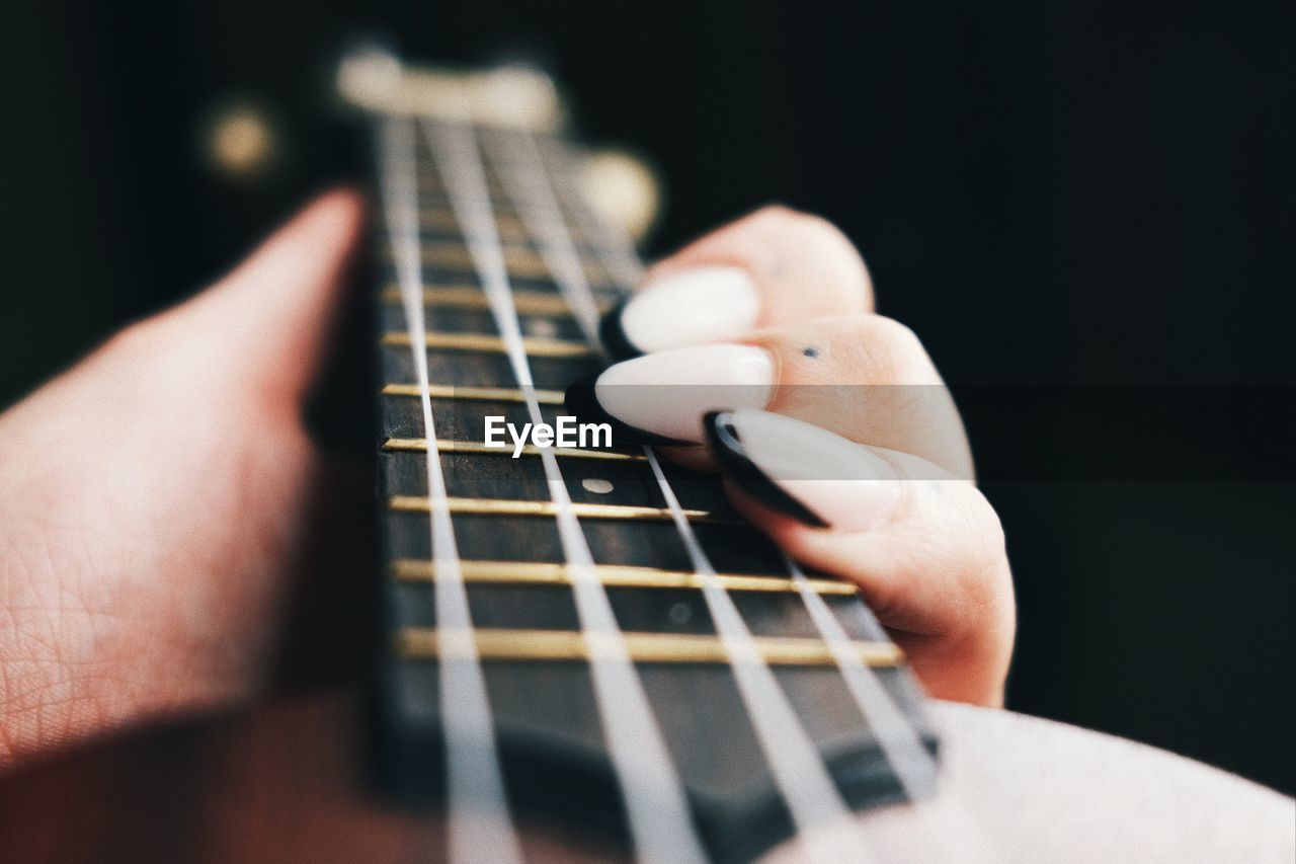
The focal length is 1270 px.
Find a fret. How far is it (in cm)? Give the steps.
Location: (639, 646)
Opposite edges: (394, 642), (903, 657)
Apparent span = √((903 - 394)² + (657 - 642)²) = 509 px
True span ≈ 4.5 cm
Distance = focal length · true span / apparent span = 1270 · 4.5 / 509 = 11.2 cm
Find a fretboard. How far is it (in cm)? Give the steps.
Location: (606, 519)
Opposite edges: (374, 125), (752, 856)
Apparent span = √((752 - 374)² + (856 - 125)²) = 823 px
True span ≈ 7.8 cm
Distance = focal length · true span / apparent span = 1270 · 7.8 / 823 = 12.0 cm
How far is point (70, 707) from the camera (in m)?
0.158
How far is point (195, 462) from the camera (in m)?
0.190
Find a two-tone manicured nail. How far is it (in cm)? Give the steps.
Location: (672, 392)
Opposite edges: (569, 410), (772, 371)
Apparent span = √((772 - 569)² + (410 - 371)²) = 207 px
True span ≈ 2.2 cm
Distance = focal length · true span / apparent span = 1270 · 2.2 / 207 = 13.5 cm
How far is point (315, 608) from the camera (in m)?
0.192
